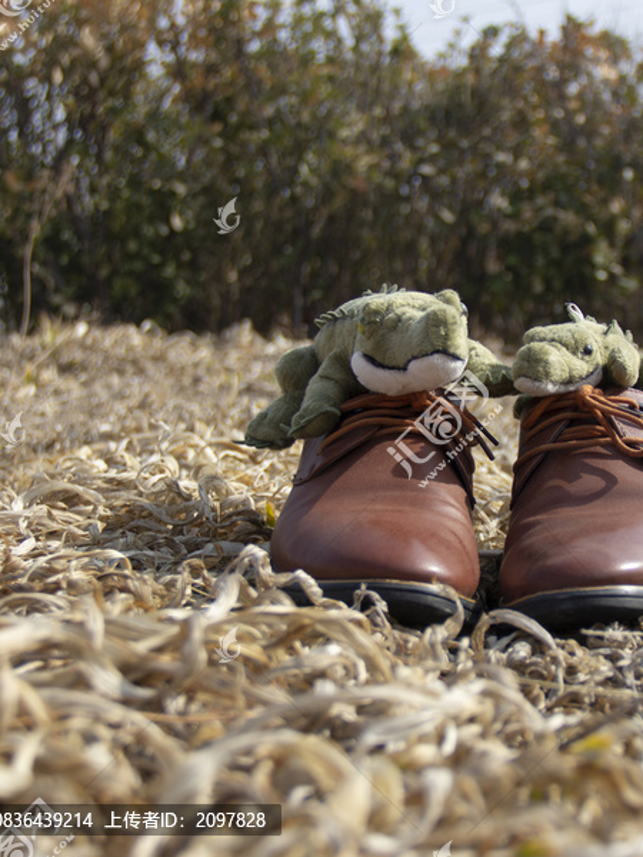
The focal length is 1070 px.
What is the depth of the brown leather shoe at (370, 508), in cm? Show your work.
Edge pixels: (414, 392), (414, 628)
Physical size parallel to the image plane ≈ 11.7 cm
Size in the image = 628 − 392 = 236 px
Distance from the camera = focal length × physical size ÷ size in the image = 1070 × 11.7 ÷ 236 = 53.0 cm
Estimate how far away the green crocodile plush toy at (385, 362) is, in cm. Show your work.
Edge pixels: (245, 432), (508, 369)
Physical size parallel to the image plane ≈ 14.3 cm
Size in the image = √((508 − 245)² + (432 − 369)²) = 270 px
Distance from the camera = focal length × physical size ÷ size in the image = 1070 × 14.3 ÷ 270 = 56.7 cm
